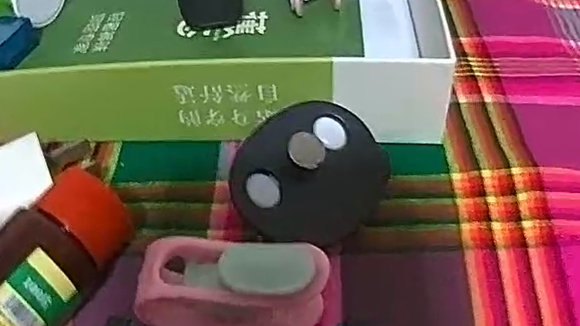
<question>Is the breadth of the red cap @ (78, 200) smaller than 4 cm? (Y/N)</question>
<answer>Y</answer>
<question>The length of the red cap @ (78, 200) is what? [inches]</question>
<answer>1.1 in</answer>
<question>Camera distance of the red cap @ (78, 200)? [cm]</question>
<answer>14.5 cm</answer>
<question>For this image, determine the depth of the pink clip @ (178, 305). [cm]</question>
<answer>13.3 cm</answer>
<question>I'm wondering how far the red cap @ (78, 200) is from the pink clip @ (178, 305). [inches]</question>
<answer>1.6 in</answer>
